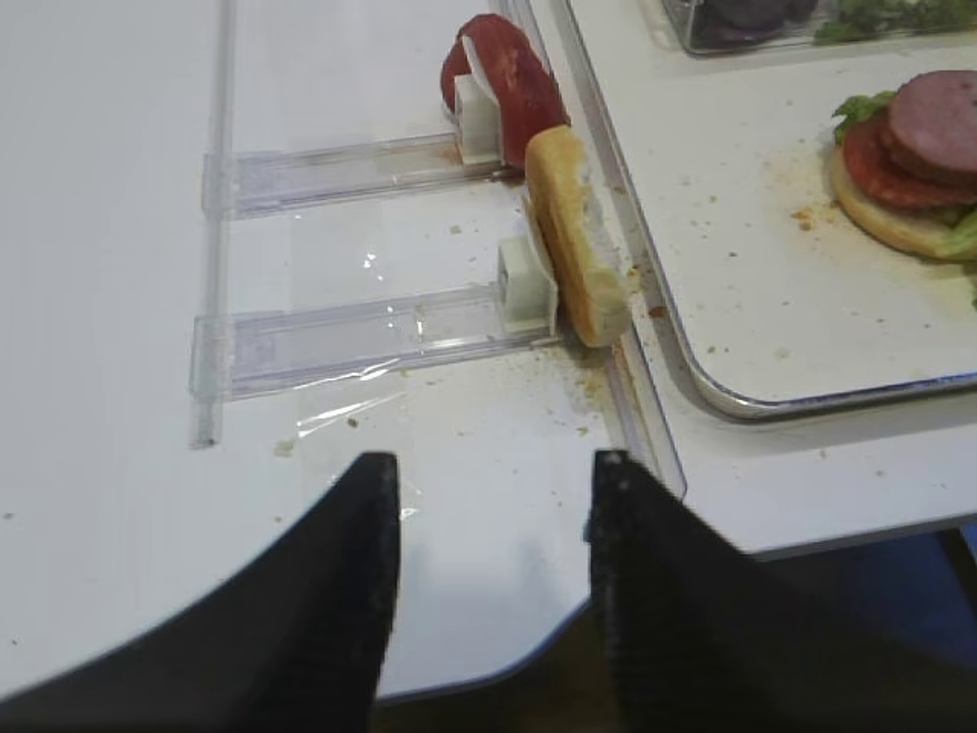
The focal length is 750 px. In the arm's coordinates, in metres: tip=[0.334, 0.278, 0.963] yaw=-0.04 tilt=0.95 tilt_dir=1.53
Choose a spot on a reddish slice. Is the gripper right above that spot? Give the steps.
Reddish slice: at (883, 182)
Spot straight below the gripper: (489, 669)
Gap right in the image ~ 0.176 m
Gap up in the image ~ 0.194 m
Image right, in the arm's axes = (cos(yaw), sin(yaw)) = (cos(-0.04), sin(-0.04)) = (0.999, -0.040)
Image up, in the arm's axes = (-sin(yaw), cos(yaw)) = (0.040, 0.999)
Move = gap right * image right + gap up * image up = 0.176 * (0.999, -0.040) + 0.194 * (0.040, 0.999) = (0.184, 0.187) m
New position = tip + move = (0.334, 0.278) + (0.184, 0.187) = (0.518, 0.465) m
Distance to move = sqrt(0.184**2 + 0.187**2) = 0.262 m
Lined up (within 0.02 m)? 0.262 >= 0.02, so no
